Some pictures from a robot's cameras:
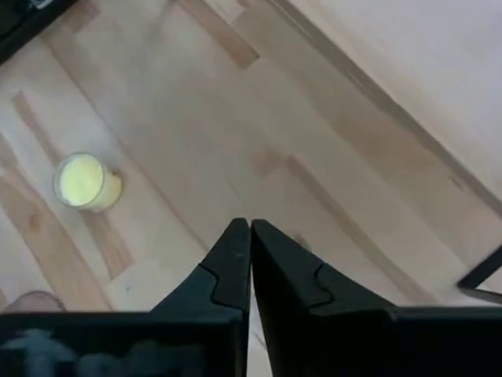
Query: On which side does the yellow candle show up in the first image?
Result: Left.
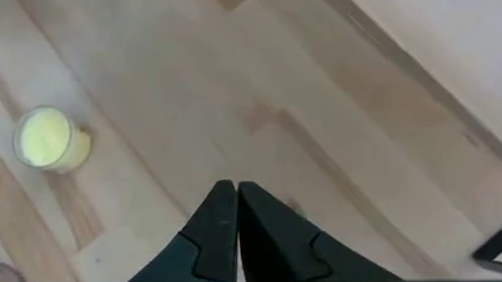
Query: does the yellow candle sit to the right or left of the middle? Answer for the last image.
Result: Left.
